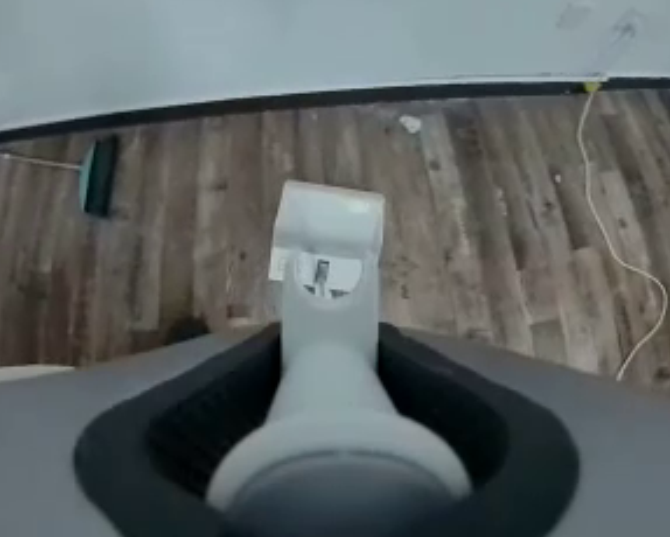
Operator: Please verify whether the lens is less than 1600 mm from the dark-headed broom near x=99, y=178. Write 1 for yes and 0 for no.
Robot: 1
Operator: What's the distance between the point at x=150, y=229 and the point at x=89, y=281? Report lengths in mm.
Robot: 243
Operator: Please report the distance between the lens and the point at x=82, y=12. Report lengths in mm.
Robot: 543
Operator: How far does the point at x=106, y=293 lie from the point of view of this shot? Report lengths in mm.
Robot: 947
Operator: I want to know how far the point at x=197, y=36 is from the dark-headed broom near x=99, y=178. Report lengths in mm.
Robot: 569
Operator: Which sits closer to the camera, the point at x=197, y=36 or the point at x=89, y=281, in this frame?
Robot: point at x=197, y=36
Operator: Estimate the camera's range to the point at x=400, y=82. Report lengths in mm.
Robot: 917
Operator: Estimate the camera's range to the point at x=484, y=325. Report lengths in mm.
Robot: 925
